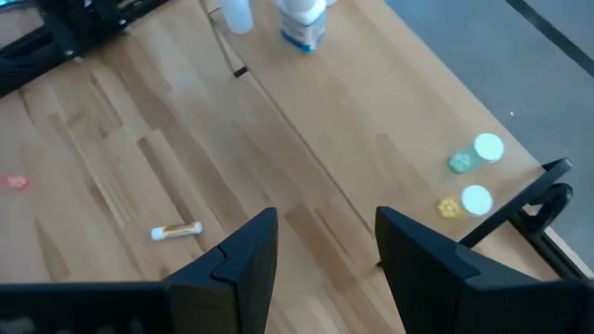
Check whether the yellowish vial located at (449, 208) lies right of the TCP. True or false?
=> true
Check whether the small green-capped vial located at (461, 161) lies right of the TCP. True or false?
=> true
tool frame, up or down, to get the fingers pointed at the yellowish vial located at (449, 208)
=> down
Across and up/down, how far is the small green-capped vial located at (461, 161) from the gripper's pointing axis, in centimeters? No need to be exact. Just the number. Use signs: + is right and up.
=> 16, -5
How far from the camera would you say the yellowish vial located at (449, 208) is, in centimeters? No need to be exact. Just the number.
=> 32
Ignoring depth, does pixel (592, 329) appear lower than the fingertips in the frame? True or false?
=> true
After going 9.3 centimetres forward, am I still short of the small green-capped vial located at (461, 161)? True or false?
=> true
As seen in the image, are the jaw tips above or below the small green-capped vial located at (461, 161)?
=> below
